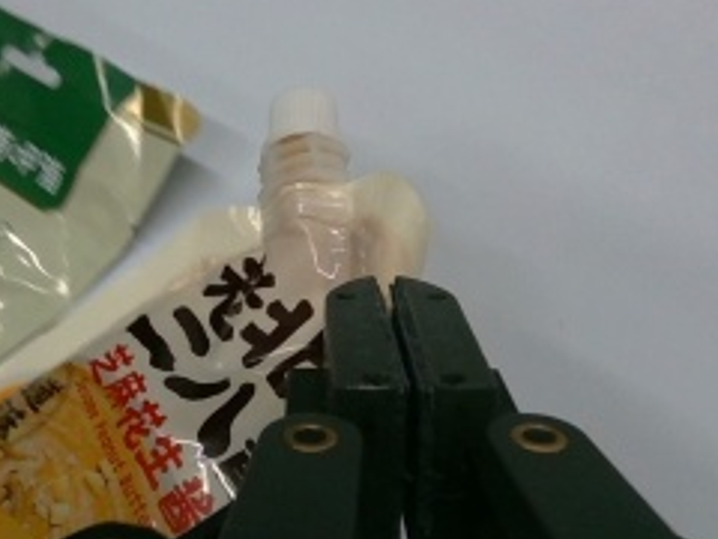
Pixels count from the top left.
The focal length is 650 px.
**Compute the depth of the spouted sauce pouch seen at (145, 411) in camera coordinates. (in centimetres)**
That's 13 centimetres.

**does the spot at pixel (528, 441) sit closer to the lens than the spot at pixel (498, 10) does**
Yes

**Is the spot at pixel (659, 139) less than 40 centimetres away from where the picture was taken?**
Yes

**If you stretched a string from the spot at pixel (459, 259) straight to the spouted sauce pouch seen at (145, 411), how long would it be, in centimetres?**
About 9 centimetres, straight-line.

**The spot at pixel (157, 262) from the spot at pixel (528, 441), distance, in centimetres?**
That's roughly 13 centimetres.

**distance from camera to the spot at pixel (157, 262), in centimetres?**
Approximately 18 centimetres.

